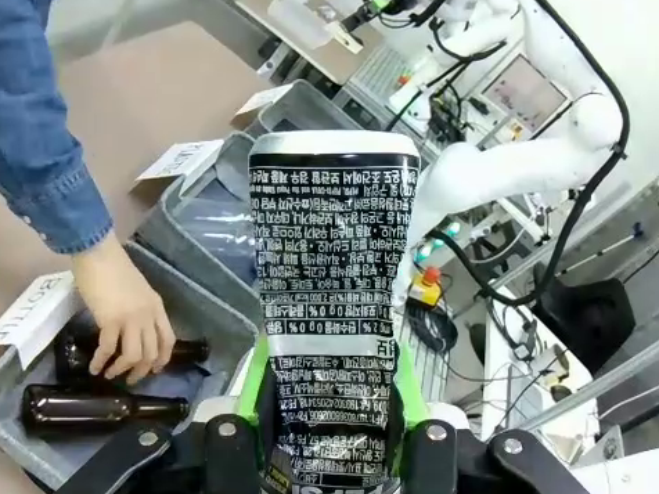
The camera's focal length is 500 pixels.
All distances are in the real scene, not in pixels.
[request] Give me the direct distance from the point at (413, 111) to the point at (622, 187). A rough figure will do. Spell it out.
[reply] two thousand three hundred eighty millimetres
[request] Order the point at (74, 103) and the point at (446, 313) by distance to the camera: which is closest?
[reply] the point at (74, 103)
[request] distance from camera to the point at (94, 222)? A rough figure will do. Spell it out.
[reply] four hundred sixty-six millimetres
